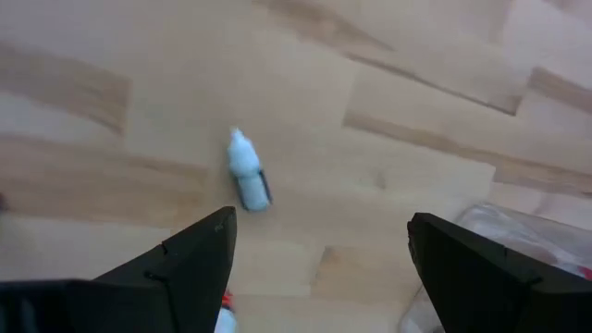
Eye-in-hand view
Aligning the TCP with the bottle at (245,165) requires a shift to the left.
In this image, the depth of the bottle at (245,165) is roughly 0.177 meters.
